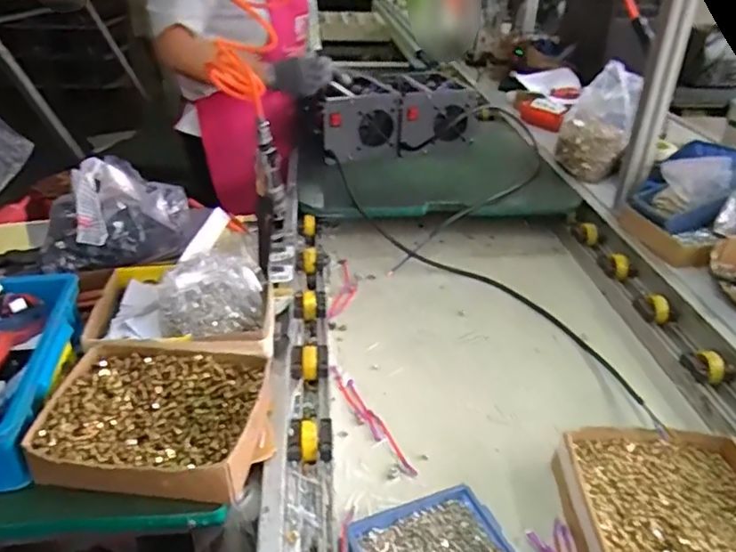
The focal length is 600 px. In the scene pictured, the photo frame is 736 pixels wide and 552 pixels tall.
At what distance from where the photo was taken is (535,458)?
0.752m

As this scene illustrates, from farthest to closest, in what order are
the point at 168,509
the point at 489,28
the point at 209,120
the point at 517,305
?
the point at 489,28, the point at 209,120, the point at 517,305, the point at 168,509

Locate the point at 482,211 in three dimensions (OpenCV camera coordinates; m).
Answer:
(0.232, -0.130, 1.209)

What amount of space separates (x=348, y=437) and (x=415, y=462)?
0.300ft

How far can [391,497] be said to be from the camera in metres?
0.699

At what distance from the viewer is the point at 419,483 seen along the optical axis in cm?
71.6

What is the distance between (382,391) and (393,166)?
2.190 ft

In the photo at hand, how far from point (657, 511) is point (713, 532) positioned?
0.177 ft

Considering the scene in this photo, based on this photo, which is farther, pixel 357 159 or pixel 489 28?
pixel 489 28

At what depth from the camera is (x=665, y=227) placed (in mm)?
1044

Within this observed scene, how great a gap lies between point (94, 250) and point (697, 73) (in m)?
1.964

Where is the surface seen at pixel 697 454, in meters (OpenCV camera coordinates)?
(0.391, 0.212, 0.710)

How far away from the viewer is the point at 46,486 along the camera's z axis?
60.0cm

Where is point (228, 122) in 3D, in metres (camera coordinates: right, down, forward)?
(-0.321, -0.352, 1.373)

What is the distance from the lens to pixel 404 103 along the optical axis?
1.360 meters

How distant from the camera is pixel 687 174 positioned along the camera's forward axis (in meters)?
1.058

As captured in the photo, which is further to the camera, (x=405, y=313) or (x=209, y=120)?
(x=209, y=120)

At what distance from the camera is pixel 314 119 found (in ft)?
4.749

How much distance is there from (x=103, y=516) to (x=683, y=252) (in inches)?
36.68

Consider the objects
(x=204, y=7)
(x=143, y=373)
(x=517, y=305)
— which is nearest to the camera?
(x=143, y=373)

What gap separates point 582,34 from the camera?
1754 mm

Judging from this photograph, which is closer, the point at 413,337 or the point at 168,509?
the point at 168,509

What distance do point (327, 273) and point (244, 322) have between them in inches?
13.41
